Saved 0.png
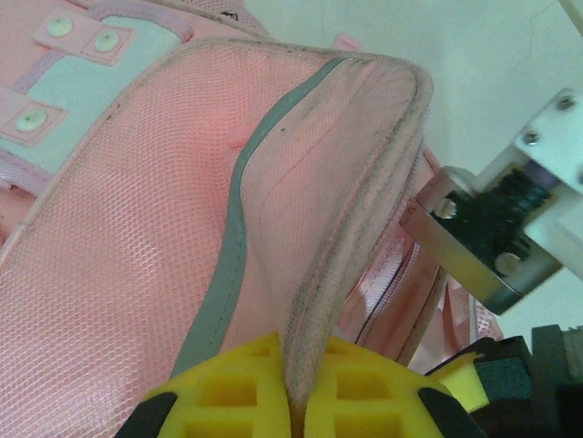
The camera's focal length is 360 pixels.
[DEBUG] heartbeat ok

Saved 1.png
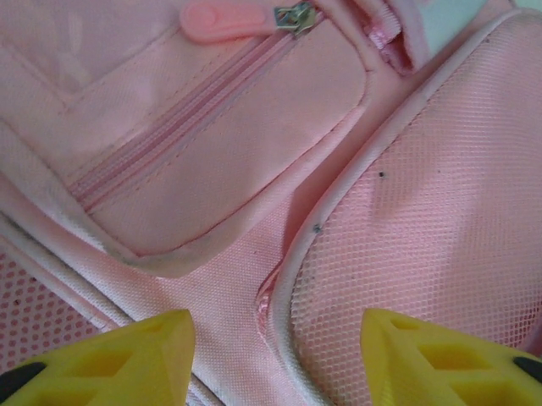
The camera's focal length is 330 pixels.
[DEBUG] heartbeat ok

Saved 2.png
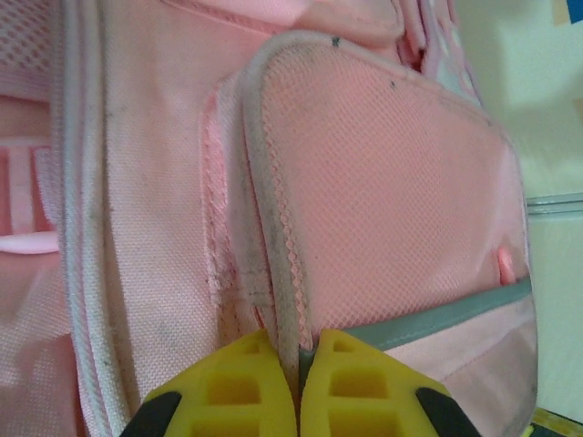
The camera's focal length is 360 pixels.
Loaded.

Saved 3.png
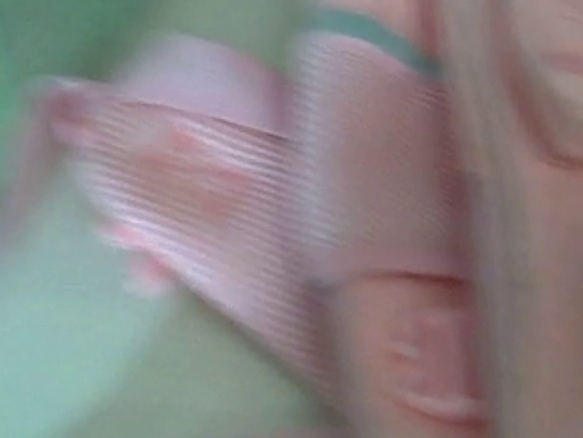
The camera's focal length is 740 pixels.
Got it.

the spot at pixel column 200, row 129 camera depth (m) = 0.26
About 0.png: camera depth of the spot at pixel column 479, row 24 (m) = 0.42
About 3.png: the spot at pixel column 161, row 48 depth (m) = 0.27
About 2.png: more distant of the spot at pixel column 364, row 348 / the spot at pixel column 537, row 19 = spot at pixel column 537, row 19
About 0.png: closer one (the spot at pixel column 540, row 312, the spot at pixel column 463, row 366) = spot at pixel column 463, row 366
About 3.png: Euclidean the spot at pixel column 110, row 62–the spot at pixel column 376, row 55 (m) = 0.10
